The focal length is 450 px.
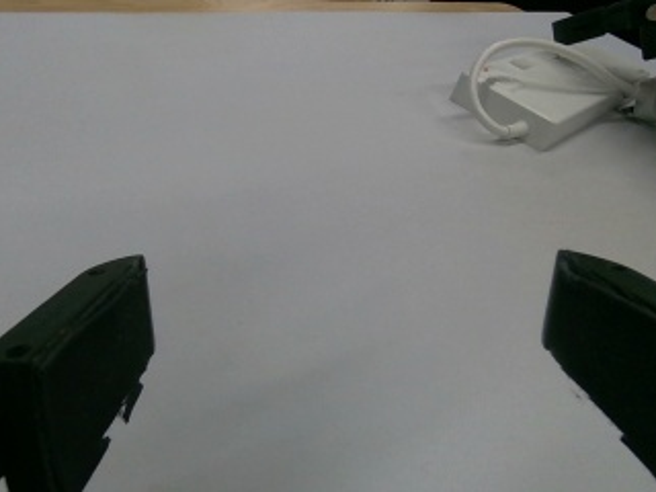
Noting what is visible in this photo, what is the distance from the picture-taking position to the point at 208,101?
301mm

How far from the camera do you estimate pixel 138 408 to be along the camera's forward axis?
150mm

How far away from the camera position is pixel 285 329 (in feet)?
0.61

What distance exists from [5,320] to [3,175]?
9.4 centimetres

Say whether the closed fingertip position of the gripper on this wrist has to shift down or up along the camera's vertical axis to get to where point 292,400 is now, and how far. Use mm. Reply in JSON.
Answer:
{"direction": "down", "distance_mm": 50}

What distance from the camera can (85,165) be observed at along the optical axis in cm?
23.2

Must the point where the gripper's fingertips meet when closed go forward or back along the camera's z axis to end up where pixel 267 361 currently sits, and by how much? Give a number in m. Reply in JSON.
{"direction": "forward", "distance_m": 0.060}

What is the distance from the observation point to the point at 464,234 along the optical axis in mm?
253

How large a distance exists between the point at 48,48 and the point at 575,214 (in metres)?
0.38

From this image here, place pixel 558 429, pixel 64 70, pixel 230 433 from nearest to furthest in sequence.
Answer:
pixel 230 433 → pixel 558 429 → pixel 64 70

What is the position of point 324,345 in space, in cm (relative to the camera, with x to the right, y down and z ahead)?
(-0.2, 4.1, 18.4)

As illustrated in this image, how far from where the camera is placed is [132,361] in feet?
0.27

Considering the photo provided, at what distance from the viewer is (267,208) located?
0.24 meters

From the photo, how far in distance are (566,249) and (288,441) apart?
0.20 m

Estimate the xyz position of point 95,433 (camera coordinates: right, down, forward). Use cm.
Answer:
(-3.8, 3.0, 7.0)

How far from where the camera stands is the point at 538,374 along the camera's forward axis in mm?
196

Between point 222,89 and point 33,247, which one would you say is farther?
point 222,89

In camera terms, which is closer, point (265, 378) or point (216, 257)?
point (265, 378)

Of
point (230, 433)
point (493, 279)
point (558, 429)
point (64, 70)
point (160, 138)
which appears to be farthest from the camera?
point (64, 70)

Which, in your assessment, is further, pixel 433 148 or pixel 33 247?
pixel 433 148

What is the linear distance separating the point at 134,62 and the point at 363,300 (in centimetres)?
25.3

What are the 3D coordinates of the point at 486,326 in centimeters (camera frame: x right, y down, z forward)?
(7.3, 3.7, 20.9)

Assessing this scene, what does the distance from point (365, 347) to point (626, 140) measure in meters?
0.33

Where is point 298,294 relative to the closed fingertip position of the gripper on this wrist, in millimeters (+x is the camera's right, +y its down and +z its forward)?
(-16, 14, 86)

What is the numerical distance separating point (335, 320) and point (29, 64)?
277 mm

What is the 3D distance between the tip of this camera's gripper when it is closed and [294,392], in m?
0.07

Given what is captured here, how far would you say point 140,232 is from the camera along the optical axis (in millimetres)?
206
